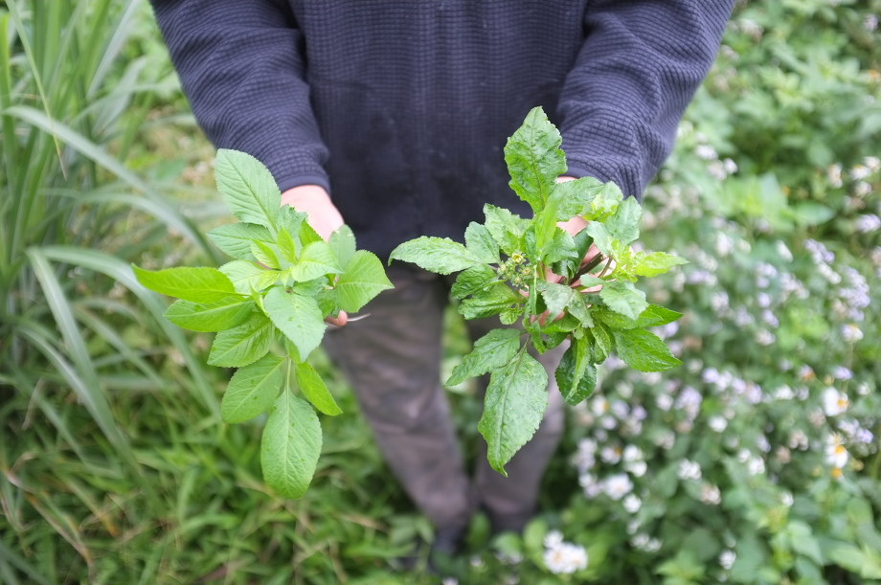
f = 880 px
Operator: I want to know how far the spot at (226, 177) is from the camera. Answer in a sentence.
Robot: Along the camera's viewing axis, the spot at (226, 177) is 0.843 m out.
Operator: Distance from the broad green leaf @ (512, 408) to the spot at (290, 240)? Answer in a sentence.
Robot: The Euclidean distance from the spot at (290, 240) to the broad green leaf @ (512, 408) measures 0.259 m.
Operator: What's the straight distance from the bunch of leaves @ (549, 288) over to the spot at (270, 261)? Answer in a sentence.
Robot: The vector from the bunch of leaves @ (549, 288) to the spot at (270, 261) has a length of 0.263 m.
